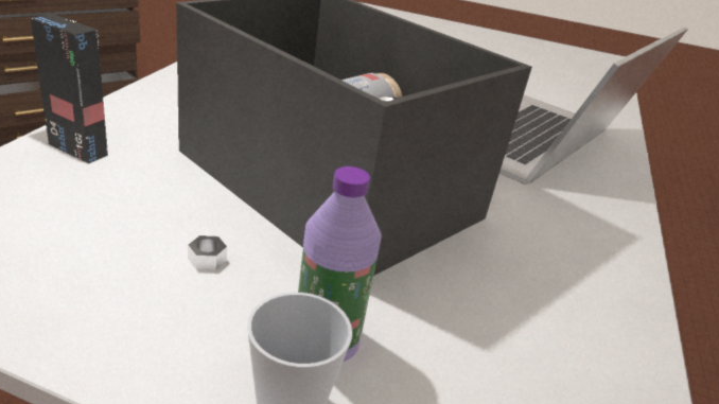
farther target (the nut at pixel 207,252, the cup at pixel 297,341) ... nut
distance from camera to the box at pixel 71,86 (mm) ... 775
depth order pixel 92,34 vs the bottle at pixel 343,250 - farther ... pixel 92,34
